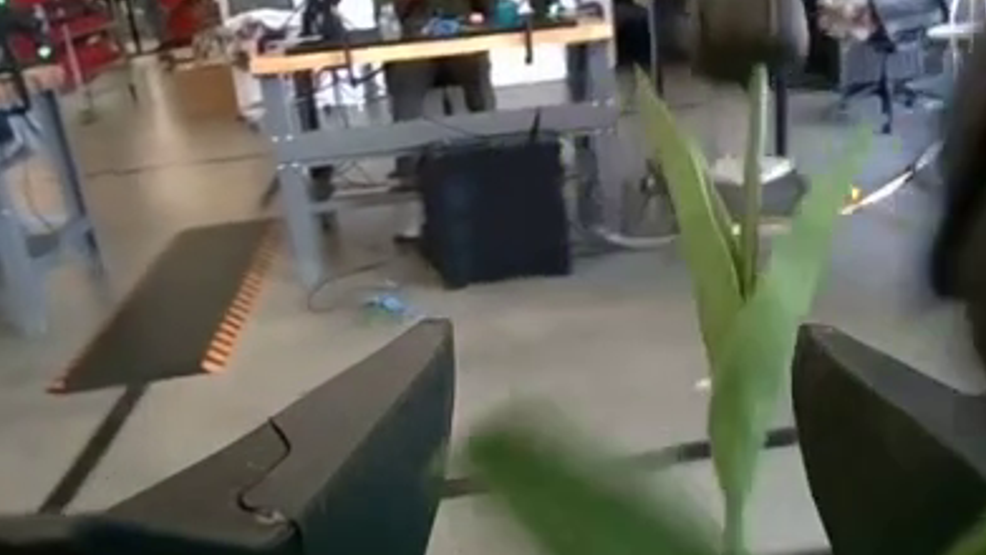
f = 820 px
[request] Taking the gripper as zero, is the leaf at (760,341)'s sideways error toward the camera's right or left?
[reply] right
[request] If a perception system reported the leaf at (760,341)'s side relative to the gripper in the camera view with left and right swapped by a bug, which side would it report, left or right?
[reply] left
